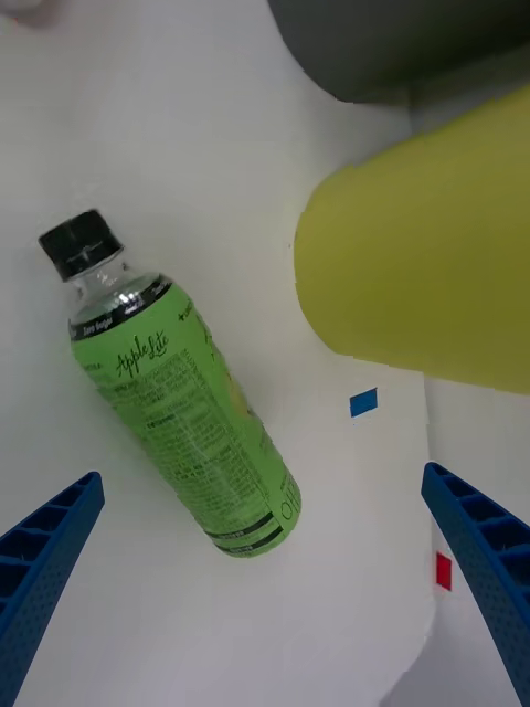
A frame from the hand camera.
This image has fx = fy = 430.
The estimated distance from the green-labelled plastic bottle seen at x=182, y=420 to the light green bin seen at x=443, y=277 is 6 in.
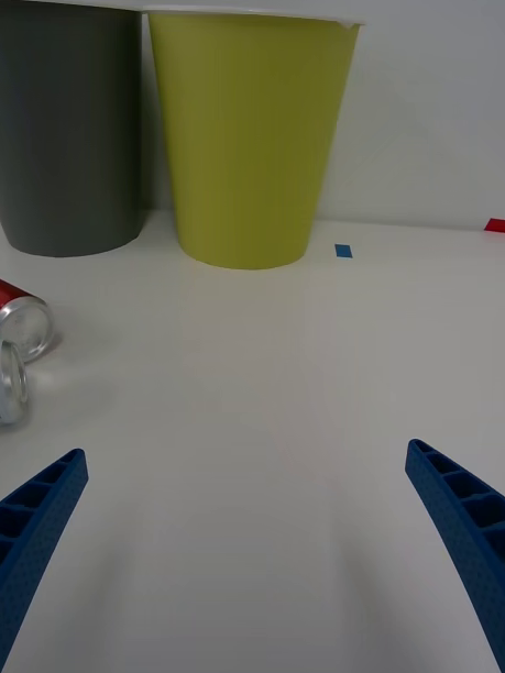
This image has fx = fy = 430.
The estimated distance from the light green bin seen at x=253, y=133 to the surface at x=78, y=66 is 6 in.
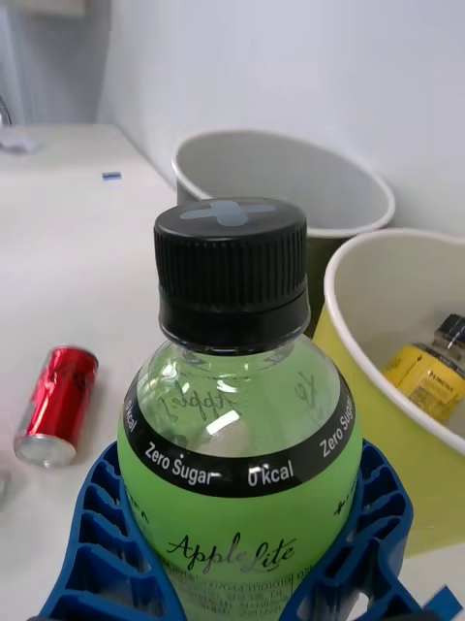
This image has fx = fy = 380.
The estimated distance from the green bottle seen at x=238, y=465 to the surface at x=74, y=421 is 12 in.
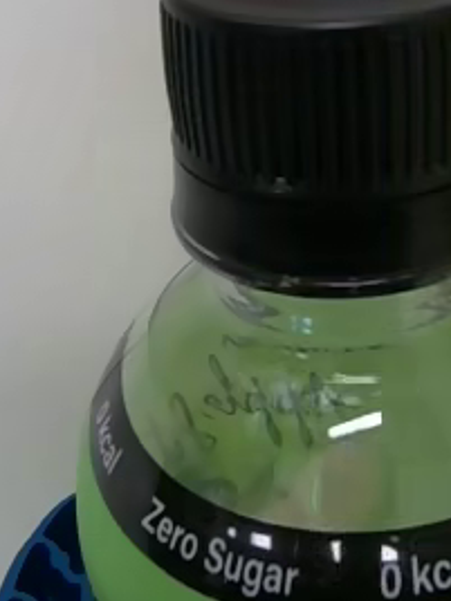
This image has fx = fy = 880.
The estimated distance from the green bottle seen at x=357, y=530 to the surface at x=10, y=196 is 4 in.
